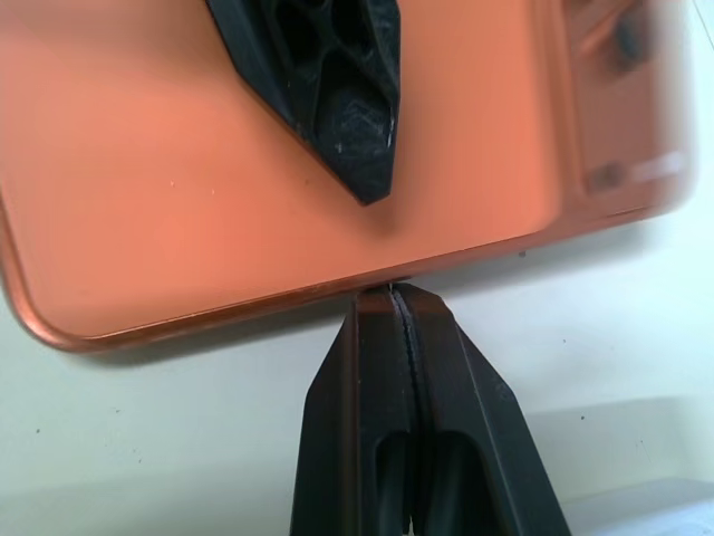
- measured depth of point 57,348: 8.6 centimetres.
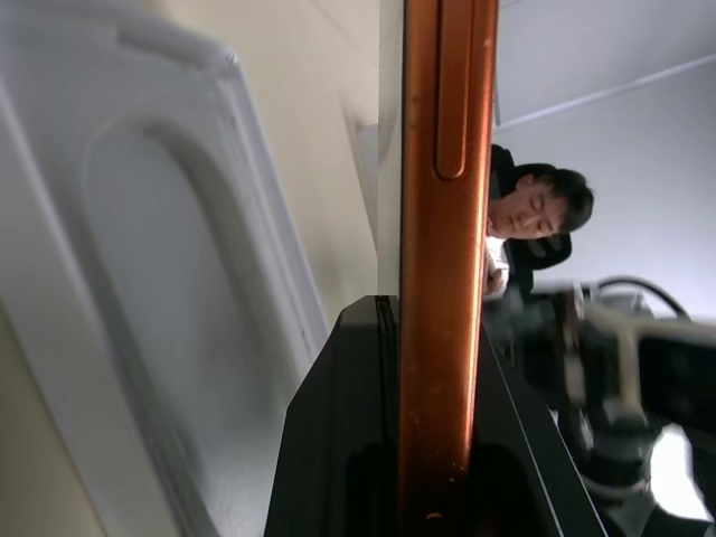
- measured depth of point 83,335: 9.5 centimetres.
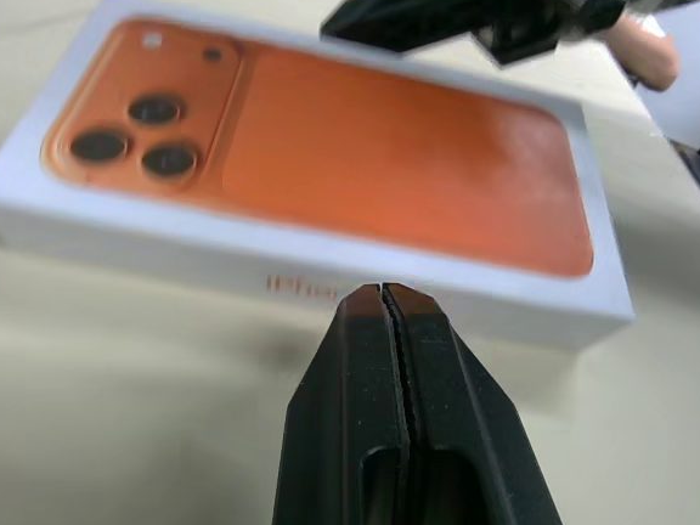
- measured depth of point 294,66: 16.0 centimetres.
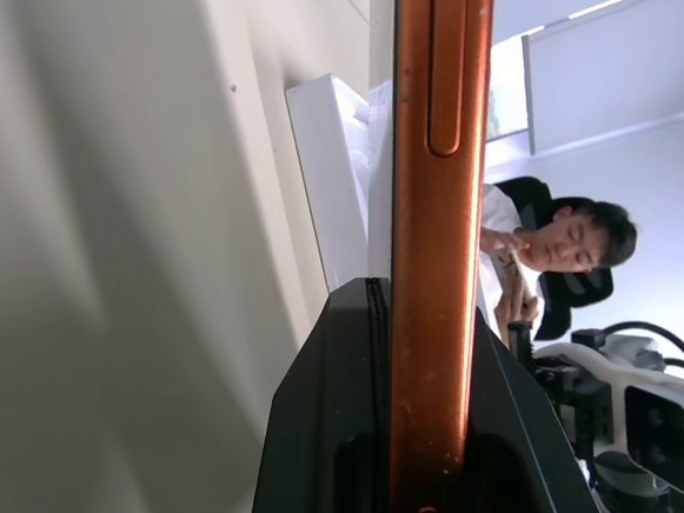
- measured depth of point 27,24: 9.4 centimetres.
